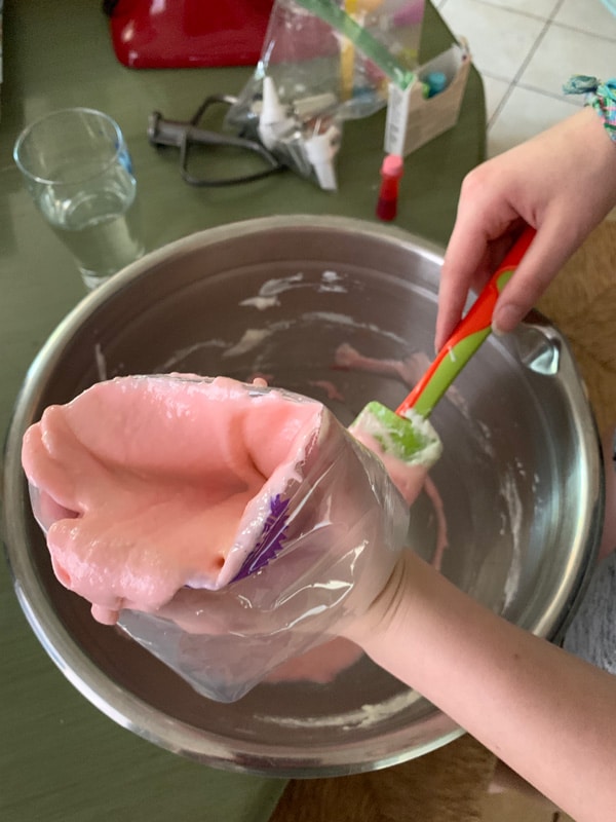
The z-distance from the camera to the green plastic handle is 60 cm.
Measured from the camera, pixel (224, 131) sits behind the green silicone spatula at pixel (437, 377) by 12 cm.
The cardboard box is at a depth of 70 cm.
